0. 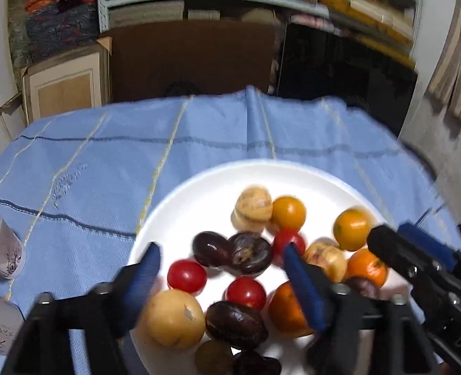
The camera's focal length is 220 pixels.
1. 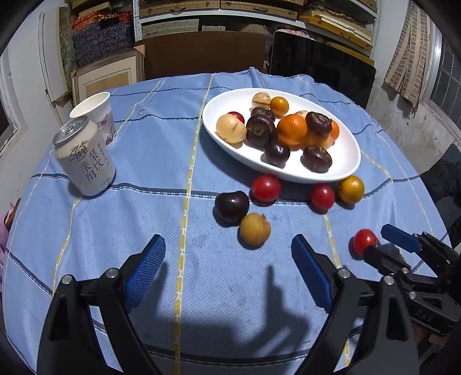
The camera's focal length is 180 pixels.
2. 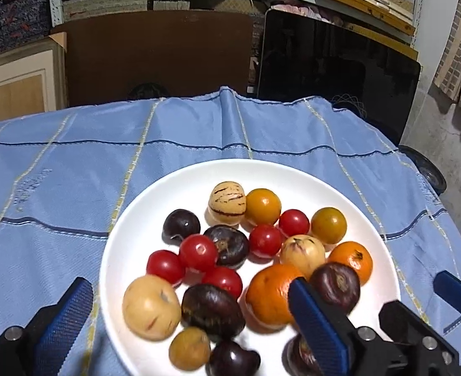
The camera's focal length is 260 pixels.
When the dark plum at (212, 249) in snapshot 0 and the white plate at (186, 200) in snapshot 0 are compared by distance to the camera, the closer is the dark plum.
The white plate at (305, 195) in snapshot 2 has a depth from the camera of 27.4 centimetres.
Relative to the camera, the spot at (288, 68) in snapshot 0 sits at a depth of 92.3 centimetres.
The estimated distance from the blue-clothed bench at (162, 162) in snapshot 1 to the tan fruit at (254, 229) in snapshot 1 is 15.0 centimetres.
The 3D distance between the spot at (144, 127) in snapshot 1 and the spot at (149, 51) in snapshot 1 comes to 105.3 centimetres.
